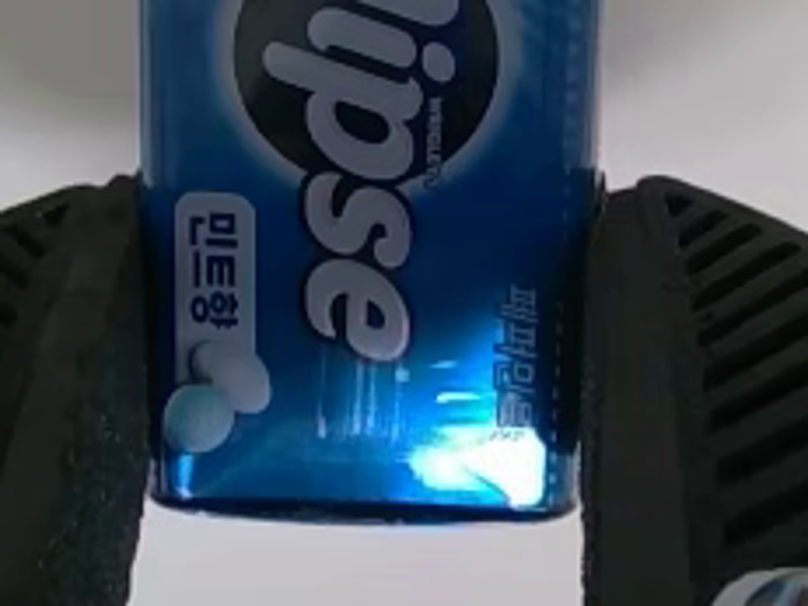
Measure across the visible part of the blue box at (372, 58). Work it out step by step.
Physical span ≈ 3.5 cm
Edge pixels: (145, 51), (592, 65)
Span in the image = √((592 - 145)² + (65 - 51)²) = 447 px
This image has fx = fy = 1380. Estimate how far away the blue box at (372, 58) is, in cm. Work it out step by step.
Depth = focal length × physical span / span in the image = 1380 × 3.5 / 447 = 10.8 cm
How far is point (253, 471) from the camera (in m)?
0.112
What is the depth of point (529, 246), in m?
0.109
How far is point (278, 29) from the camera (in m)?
0.105
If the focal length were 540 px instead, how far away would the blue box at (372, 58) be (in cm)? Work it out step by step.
Depth = focal length × physical span / span in the image = 540 × 3.5 / 447 = 4.2 cm
